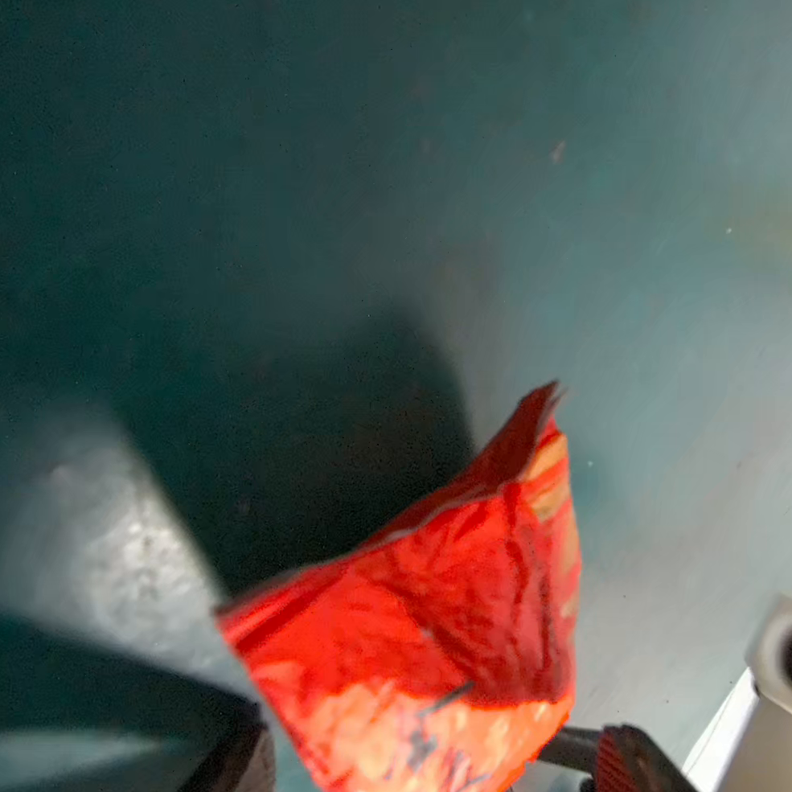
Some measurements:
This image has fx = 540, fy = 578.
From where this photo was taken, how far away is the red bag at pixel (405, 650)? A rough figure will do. It's 8 centimeters away.
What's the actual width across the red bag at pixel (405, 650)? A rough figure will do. Just about 5 centimeters.
